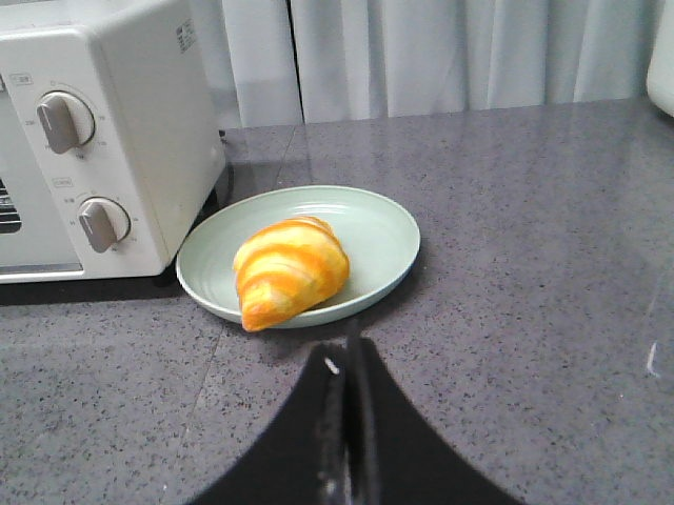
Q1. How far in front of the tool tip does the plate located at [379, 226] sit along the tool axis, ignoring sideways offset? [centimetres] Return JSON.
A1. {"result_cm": 33.4}

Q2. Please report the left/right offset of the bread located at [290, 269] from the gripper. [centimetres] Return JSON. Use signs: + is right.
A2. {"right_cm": -3.3}

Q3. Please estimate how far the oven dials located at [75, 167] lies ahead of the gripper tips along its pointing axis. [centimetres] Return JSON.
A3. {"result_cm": 24.6}

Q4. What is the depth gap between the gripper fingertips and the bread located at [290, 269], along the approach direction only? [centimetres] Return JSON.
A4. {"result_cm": 20.6}

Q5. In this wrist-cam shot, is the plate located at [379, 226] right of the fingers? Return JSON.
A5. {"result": true}

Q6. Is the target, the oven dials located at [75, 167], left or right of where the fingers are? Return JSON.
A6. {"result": "left"}

